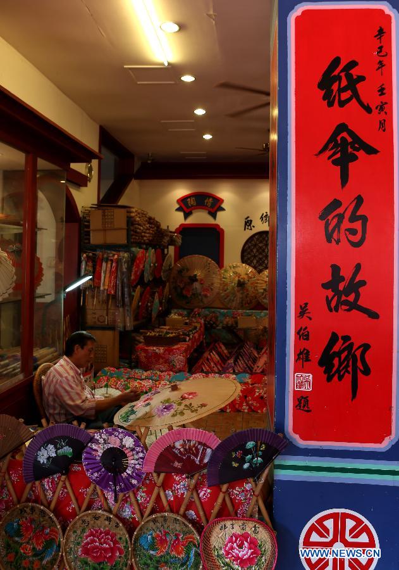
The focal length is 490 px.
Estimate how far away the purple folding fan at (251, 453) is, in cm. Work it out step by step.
Edge pixels: (208, 461), (286, 446)
Real span ≈ 34.3 cm
Span in the image = √((286 − 208)² + (461 − 446)²) = 79 px
Distance = focal length × real span / span in the image = 490 × 34.3 / 79 = 212.7 cm
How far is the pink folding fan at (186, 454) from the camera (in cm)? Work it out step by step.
Edge pixels: (143, 471), (220, 441)
Real span ≈ 36.2 cm
Span in the image = √((220 − 143)² + (471 − 441)²) = 83 px
Distance = focal length × real span / span in the image = 490 × 36.2 / 83 = 213.7 cm
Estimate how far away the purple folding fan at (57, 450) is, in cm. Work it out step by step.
Edge pixels: (23, 457), (92, 438)
Real span ≈ 32.2 cm
Span in the image = √((92 − 23)² + (457 − 438)²) = 72 px
Distance = focal length × real span / span in the image = 490 × 32.2 / 72 = 219.1 cm
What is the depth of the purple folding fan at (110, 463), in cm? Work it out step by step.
Edge pixels: (114, 427), (114, 500)
Real span ≈ 32.6 cm
Span in the image = 500 − 427 = 73 px
Distance = focal length × real span / span in the image = 490 × 32.6 / 73 = 218.8 cm
